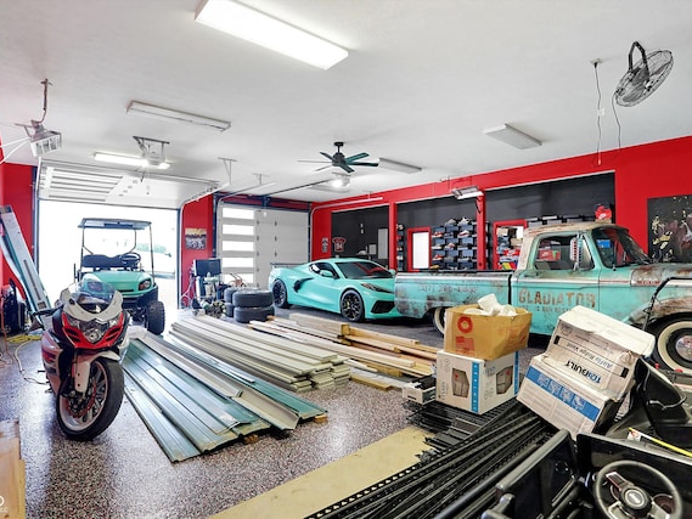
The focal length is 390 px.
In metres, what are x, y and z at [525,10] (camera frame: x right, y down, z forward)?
(1.36, -1.88, 2.90)

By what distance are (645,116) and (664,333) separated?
9.65ft

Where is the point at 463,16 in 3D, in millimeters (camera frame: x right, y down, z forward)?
(914, -1882, 2991)

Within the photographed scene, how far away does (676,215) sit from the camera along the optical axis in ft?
18.8

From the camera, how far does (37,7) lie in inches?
115

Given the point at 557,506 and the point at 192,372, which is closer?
the point at 557,506

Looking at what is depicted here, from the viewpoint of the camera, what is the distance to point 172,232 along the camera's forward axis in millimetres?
10511

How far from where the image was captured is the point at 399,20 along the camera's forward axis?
3052 millimetres

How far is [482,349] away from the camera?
8.57 feet

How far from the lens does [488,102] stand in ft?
15.3

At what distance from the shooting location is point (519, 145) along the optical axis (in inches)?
238

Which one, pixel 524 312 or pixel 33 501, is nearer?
pixel 33 501

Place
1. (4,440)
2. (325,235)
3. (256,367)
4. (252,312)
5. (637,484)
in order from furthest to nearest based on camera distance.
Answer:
(325,235)
(252,312)
(256,367)
(4,440)
(637,484)

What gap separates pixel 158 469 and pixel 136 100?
4144mm

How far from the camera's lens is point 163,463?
89.8 inches

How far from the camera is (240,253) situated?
11594 millimetres

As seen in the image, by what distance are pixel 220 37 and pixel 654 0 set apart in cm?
335

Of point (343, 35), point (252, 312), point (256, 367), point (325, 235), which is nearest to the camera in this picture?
point (343, 35)

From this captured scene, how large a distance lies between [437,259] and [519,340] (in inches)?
271

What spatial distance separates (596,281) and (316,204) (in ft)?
32.1

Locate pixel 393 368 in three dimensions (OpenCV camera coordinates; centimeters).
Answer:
(48, 110, 390)

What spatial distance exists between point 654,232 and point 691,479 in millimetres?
6107

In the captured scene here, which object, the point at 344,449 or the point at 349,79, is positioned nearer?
the point at 344,449
